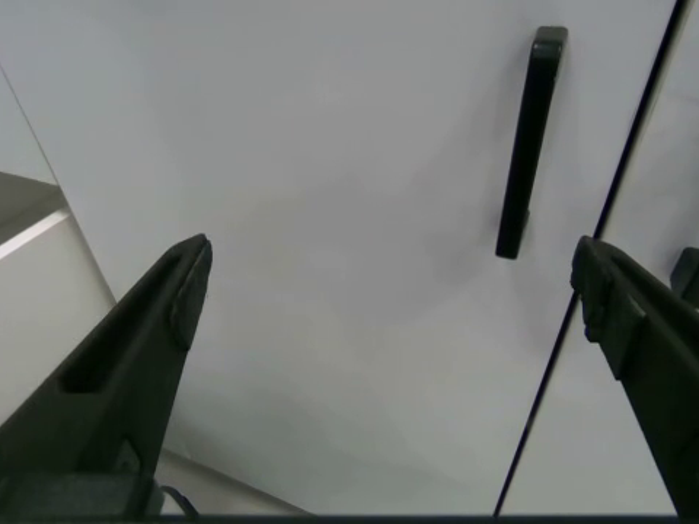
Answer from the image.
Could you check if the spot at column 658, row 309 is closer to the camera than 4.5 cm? no
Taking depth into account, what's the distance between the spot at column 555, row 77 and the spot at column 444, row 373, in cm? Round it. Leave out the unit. 22
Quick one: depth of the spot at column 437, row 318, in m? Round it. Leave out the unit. 0.31
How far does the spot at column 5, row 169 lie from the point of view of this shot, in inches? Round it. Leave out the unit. 16
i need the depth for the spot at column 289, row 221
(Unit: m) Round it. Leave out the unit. 0.31
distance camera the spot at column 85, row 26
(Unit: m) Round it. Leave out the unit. 0.28
